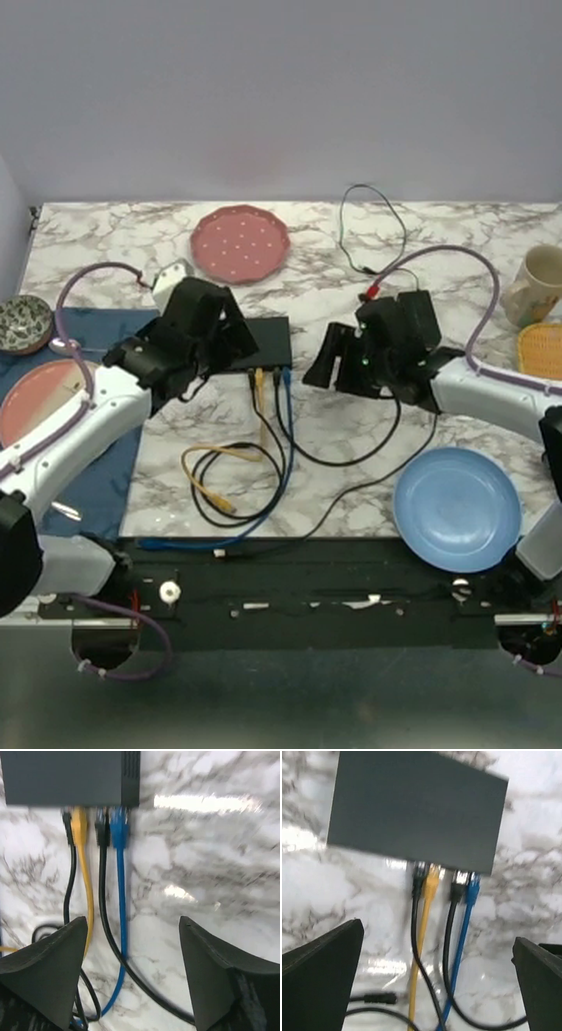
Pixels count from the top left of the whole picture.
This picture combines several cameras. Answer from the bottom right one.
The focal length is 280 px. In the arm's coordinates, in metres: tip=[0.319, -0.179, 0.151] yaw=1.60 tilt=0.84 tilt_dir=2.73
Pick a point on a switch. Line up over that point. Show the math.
Switch: at (416, 802)
Going straight down, the gripper lands at: (379, 912)
Offset right in the image: about 0.030 m
Offset up in the image: about 0.100 m
Image right, in the arm's axes = (cos(yaw), sin(yaw)) = (cos(1.60), sin(1.60)) = (-0.029, 1.000)
Image up, in the arm's axes = (-sin(yaw), cos(yaw)) = (-1.000, -0.029)
Move = offset right * image right + offset up * image up = 0.030 * (-0.029, 1.000) + 0.100 * (-1.000, -0.029) = (-0.101, 0.027) m
New position = tip + move = (0.319, -0.179) + (-0.101, 0.027) = (0.218, -0.152) m
Distance to move = sqrt((-0.101)^2 + 0.027^2) = 0.105 m
Lined up already (within 0.02 m)? 0.105 >= 0.02, so no
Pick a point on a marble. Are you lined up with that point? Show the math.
Marble: at (286, 885)
Going straight down, the gripper lands at: (379, 912)
Offset right in the image: about -0.077 m
Offset up in the image: about 0.029 m
Image right, in the arm's axes = (cos(yaw), sin(yaw)) = (cos(1.60), sin(1.60)) = (-0.029, 1.000)
Image up, in the arm's axes = (-sin(yaw), cos(yaw)) = (-1.000, -0.029)
Move = offset right * image right + offset up * image up = -0.077 * (-0.029, 1.000) + 0.029 * (-1.000, -0.029) = (-0.027, -0.078) m
New position = tip + move = (0.319, -0.179) + (-0.027, -0.078) = (0.292, -0.257) m
Distance to move = sqrt((-0.027)^2 + (-0.078)^2) = 0.083 m
Lined up (within 0.02 m)? 0.083 >= 0.02, so no
